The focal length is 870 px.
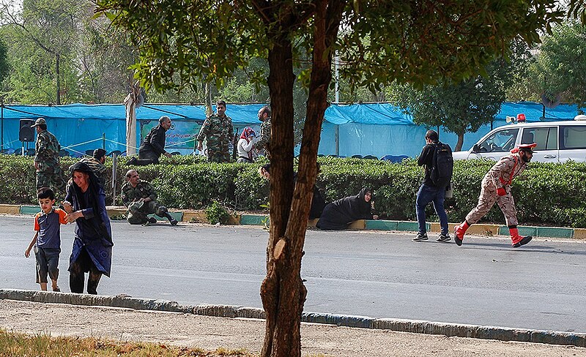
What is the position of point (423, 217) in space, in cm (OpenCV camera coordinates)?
(217, 65, 1441)

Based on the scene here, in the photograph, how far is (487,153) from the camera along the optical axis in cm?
2070

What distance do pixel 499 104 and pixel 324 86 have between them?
26.0m

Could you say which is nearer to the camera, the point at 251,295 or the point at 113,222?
the point at 251,295

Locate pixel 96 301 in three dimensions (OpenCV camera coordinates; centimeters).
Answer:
(-188, 117, 831)

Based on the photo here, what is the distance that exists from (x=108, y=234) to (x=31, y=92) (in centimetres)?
4304

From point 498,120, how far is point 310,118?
2677 cm

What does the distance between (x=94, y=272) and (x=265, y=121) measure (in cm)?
1083

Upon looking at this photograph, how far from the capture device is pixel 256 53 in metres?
5.63

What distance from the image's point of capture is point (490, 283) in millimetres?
10055

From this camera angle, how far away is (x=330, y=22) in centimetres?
485

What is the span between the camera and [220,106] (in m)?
19.8

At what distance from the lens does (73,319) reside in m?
7.56

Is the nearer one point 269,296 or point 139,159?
point 269,296

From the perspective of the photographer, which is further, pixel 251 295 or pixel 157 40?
pixel 251 295

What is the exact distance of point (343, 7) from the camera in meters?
4.87

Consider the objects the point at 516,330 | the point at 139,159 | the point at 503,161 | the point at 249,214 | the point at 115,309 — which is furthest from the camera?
the point at 139,159

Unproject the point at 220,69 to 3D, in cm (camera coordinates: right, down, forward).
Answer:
(-46, -69, 548)

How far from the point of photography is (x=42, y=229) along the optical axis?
905 centimetres

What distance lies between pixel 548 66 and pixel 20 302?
30.3 m

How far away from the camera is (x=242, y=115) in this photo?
3231 cm

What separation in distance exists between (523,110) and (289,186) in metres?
28.2

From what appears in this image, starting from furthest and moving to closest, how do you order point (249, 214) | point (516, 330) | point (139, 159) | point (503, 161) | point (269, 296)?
point (139, 159) > point (249, 214) > point (503, 161) > point (516, 330) > point (269, 296)
